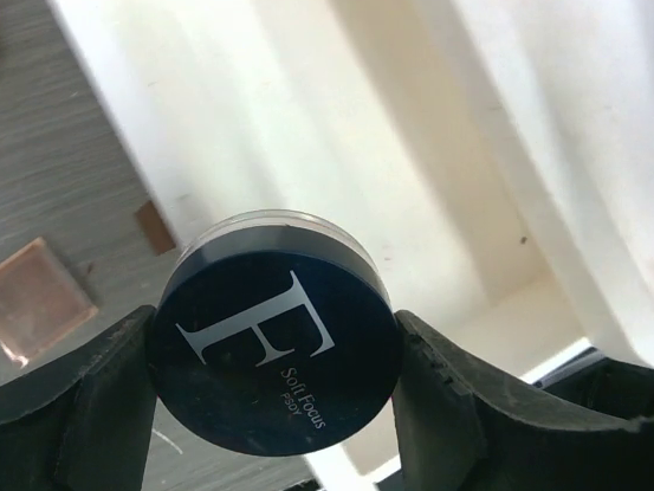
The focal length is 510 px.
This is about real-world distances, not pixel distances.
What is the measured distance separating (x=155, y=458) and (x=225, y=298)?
320 mm

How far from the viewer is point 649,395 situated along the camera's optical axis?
17.19 inches

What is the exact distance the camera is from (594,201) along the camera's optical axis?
7.32 inches

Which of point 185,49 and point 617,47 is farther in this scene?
point 185,49

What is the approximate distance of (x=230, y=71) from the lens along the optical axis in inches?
9.33

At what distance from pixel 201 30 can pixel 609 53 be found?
16.7 cm

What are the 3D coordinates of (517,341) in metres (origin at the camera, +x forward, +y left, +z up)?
(0.228, -0.081, -0.042)

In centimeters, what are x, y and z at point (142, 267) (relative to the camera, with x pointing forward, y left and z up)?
(37.3, 13.9, -1.7)

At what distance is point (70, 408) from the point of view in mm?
78

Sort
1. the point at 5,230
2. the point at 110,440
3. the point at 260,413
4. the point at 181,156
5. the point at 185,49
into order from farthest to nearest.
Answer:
the point at 5,230
the point at 185,49
the point at 181,156
the point at 260,413
the point at 110,440

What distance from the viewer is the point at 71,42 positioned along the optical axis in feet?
0.52

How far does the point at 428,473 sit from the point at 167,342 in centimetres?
6.5

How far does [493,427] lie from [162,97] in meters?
0.21

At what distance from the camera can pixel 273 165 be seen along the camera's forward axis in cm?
24.3

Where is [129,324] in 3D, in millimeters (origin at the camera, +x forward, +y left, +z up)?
(122, 49, -20)

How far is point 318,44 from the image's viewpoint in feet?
0.81

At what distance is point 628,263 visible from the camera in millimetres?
191

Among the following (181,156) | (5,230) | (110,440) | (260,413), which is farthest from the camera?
(5,230)

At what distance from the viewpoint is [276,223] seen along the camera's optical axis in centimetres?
12.6

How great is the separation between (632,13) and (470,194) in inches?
3.68

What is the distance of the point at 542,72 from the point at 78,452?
0.18m

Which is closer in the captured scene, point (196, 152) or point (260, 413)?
point (260, 413)

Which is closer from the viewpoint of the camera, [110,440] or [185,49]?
[110,440]
